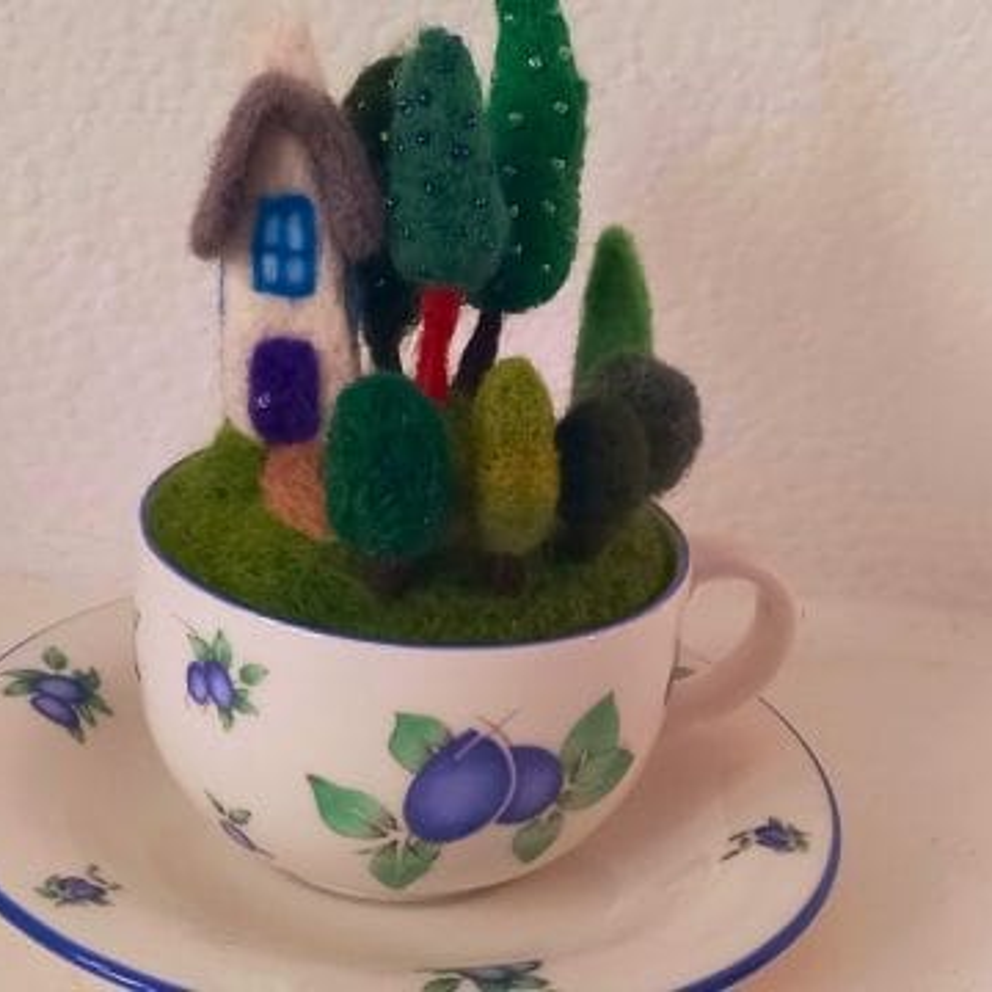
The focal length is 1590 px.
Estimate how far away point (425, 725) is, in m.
0.35
